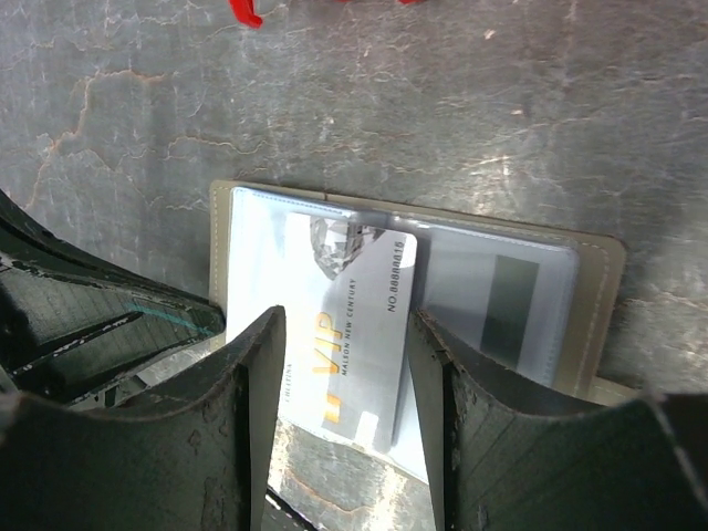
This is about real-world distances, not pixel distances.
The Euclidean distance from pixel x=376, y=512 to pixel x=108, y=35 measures 28.8cm.
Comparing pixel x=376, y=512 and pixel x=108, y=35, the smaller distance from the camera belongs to pixel x=376, y=512.
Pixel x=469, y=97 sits 13.9cm from the camera.
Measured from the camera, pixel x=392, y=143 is 15.7cm away.
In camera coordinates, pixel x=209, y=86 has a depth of 20.5cm.
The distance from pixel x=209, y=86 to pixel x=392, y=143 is 10.4cm.
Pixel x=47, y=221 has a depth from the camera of 32.4cm.
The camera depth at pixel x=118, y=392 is 29.2cm.
